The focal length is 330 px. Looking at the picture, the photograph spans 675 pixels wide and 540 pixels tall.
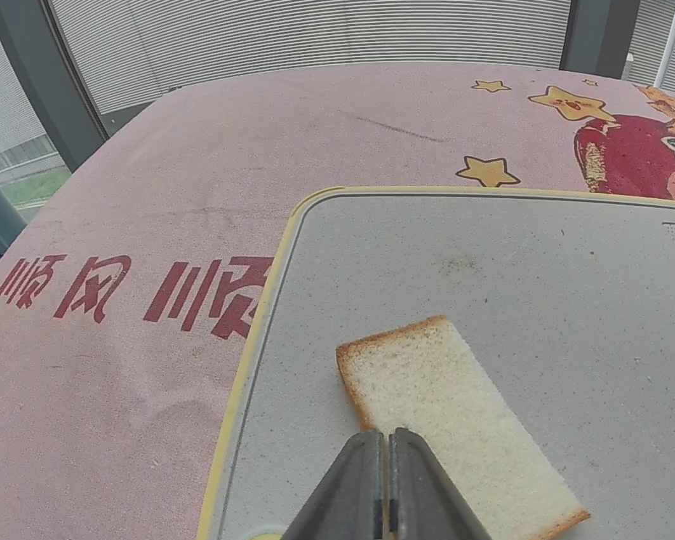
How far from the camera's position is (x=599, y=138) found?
0.210m

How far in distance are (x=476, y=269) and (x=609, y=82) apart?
1.246 feet

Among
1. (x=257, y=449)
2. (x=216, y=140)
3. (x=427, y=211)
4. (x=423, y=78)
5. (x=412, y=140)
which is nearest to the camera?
(x=257, y=449)

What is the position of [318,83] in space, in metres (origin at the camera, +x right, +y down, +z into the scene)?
(-0.023, -0.198, 0.330)

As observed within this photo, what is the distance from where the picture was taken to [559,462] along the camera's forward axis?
0.270 ft

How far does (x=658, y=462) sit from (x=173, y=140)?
389 millimetres

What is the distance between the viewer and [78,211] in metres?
0.241

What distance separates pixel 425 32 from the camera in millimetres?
604

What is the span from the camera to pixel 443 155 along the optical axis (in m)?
0.209

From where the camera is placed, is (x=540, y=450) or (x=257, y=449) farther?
(x=257, y=449)

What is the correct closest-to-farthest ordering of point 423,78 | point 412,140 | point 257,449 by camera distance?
point 257,449, point 412,140, point 423,78

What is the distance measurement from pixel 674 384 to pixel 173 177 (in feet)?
1.044

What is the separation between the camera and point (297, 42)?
2.136 feet

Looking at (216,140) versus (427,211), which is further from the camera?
(216,140)

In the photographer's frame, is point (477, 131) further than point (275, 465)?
Yes

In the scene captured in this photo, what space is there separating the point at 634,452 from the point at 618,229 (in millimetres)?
117

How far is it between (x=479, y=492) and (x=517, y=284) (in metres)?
0.087

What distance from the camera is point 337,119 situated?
0.871 ft

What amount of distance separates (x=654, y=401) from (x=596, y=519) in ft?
0.164

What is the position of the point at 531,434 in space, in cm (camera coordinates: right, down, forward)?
(6.2, 5.4, 9.0)

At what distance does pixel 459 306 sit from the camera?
12.8 cm

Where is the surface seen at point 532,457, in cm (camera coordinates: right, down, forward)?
(5.3, 5.3, 7.7)

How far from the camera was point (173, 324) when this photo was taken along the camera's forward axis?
149mm
